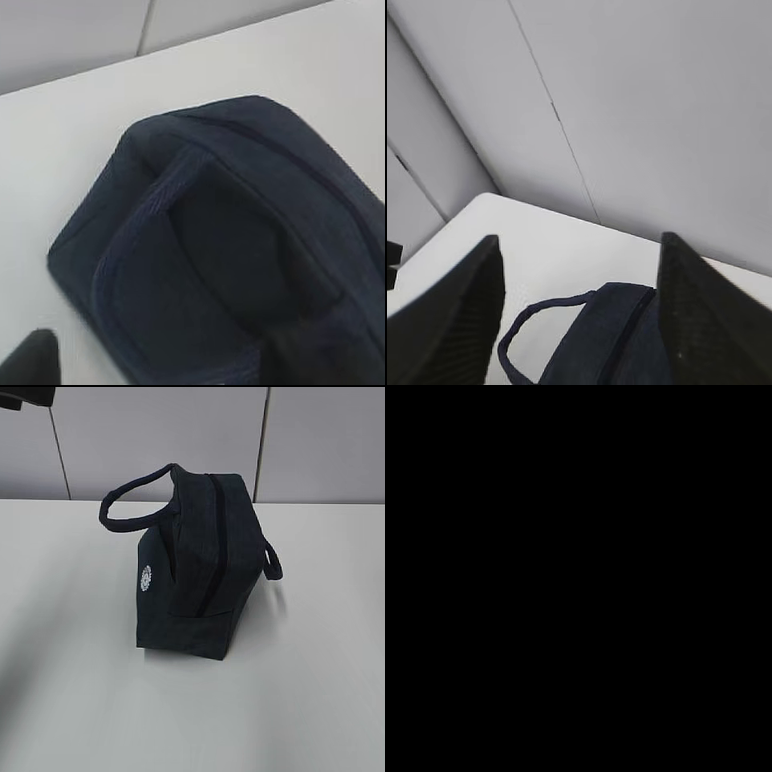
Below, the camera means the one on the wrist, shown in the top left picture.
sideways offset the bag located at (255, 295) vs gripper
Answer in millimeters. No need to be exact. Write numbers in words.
right: fifty-three millimetres
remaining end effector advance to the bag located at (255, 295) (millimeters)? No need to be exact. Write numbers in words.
one hundred seventy millimetres
